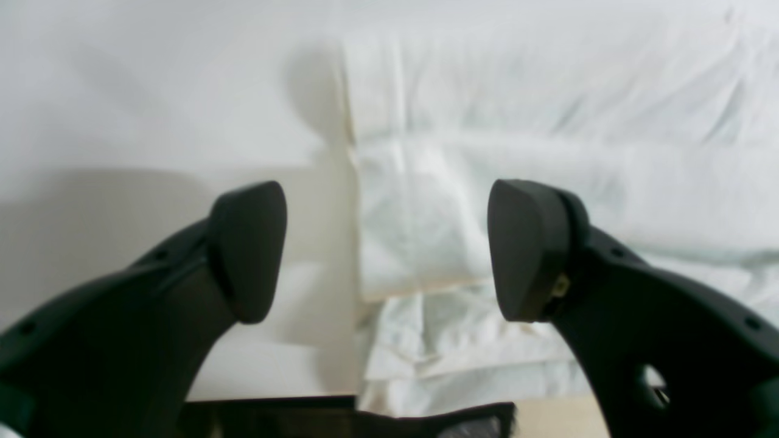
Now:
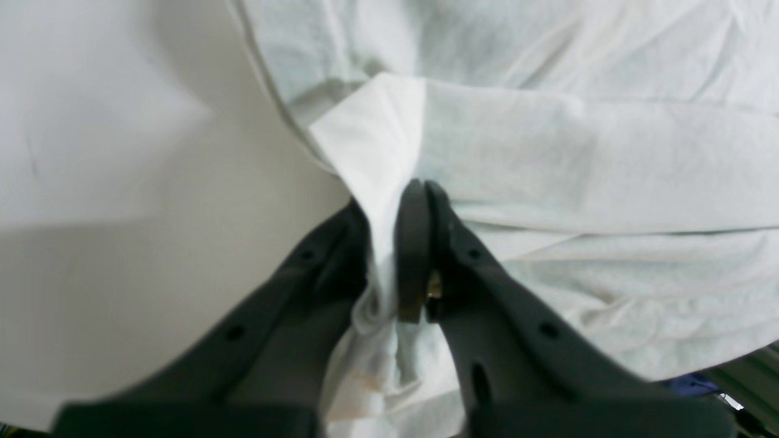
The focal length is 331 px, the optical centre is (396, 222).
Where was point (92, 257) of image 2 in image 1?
hidden
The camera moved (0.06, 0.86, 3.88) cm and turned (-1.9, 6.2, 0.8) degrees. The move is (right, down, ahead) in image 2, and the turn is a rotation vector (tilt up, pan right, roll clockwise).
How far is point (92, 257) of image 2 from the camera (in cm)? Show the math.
Same point in image 1: hidden, so can't triangulate
Estimated depth ≈ 10.9 cm
